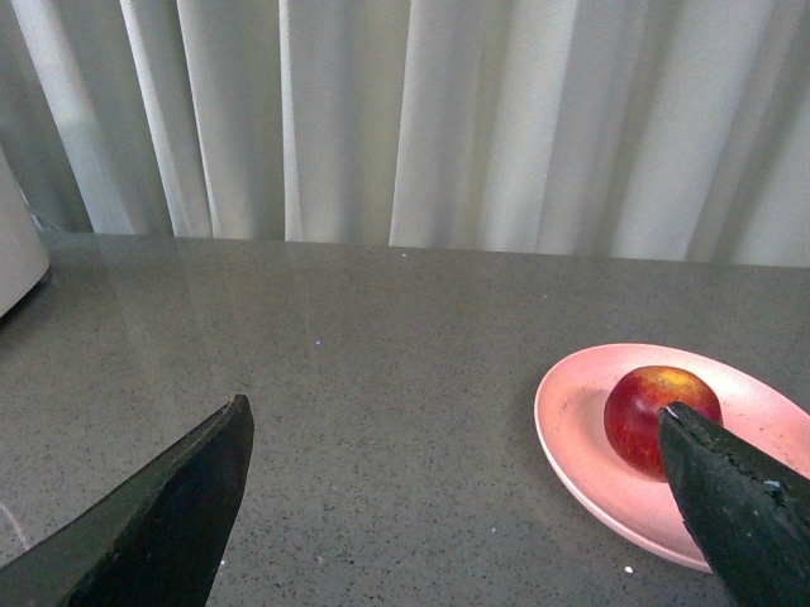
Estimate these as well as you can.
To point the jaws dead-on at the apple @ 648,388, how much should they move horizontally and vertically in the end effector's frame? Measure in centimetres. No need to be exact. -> 17 cm to the right / 16 cm down
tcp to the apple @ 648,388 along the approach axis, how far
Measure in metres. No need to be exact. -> 0.21 m
